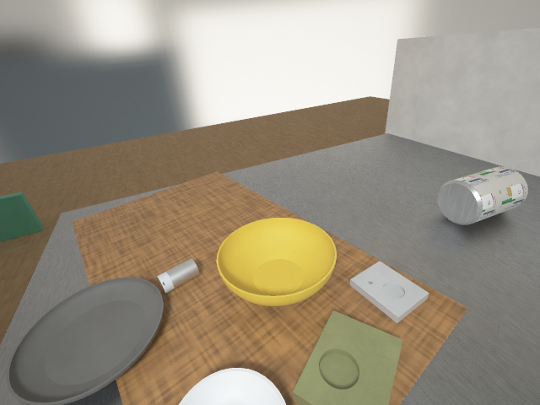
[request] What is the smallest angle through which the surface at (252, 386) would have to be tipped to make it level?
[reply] roughly 48 deg
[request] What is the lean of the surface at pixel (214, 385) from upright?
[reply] roughly 37 deg
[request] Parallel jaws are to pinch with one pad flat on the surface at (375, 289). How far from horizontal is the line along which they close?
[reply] roughly 90 deg
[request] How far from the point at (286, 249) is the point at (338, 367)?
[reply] roughly 17.6cm
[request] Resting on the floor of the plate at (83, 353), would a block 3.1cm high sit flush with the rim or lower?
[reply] no
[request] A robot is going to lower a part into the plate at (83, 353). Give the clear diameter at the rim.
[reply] roughly 14.8cm
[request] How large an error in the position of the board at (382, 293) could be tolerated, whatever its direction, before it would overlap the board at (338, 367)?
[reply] roughly 2.9cm
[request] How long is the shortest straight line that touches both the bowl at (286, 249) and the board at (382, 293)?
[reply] roughly 3.1cm
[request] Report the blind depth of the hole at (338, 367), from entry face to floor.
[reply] roughly 0.8cm
